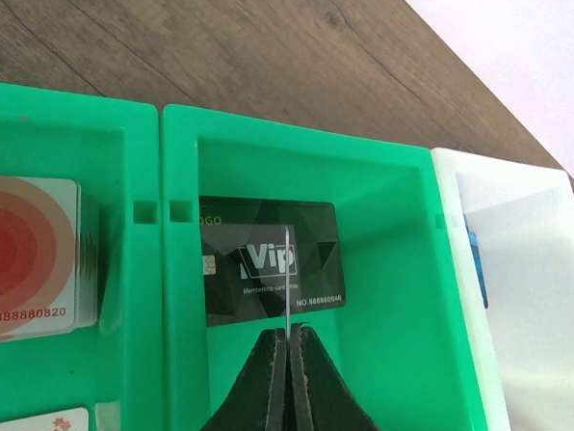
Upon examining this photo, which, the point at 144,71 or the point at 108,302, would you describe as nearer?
the point at 108,302

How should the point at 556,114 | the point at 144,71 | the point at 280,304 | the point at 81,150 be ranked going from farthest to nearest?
the point at 556,114
the point at 144,71
the point at 280,304
the point at 81,150

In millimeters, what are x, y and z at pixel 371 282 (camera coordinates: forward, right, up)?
(192, 43, -34)

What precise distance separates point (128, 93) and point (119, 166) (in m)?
0.101

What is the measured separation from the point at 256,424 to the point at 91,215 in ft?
0.408

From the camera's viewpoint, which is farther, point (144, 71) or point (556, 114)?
point (556, 114)

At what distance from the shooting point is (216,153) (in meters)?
0.133

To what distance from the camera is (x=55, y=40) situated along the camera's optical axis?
0.605 ft

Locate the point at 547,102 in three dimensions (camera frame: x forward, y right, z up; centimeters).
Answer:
(35.4, 24.8, 10.7)

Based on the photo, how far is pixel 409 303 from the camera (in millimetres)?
171

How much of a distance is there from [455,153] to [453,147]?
15.2cm

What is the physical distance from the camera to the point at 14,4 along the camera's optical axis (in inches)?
7.08

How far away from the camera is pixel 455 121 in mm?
327

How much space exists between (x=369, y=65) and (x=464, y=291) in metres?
0.202

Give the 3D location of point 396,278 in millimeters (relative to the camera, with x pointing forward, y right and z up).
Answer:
(179, 52, -30)

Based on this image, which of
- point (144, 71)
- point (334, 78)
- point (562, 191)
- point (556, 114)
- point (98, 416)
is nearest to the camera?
point (98, 416)

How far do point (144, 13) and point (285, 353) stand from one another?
0.694ft

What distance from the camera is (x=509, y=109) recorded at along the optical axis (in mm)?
375

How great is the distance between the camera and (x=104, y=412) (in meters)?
0.132

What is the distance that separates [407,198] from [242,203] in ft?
0.256

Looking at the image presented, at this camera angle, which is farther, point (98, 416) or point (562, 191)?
point (562, 191)

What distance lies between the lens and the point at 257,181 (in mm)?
165

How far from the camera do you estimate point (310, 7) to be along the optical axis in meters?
0.278
